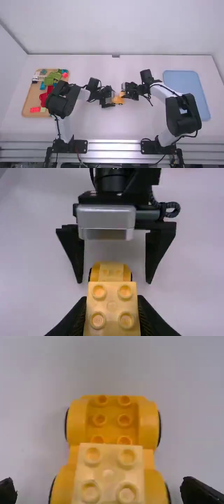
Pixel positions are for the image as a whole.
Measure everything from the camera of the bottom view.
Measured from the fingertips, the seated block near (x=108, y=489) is 1.9 centimetres away.
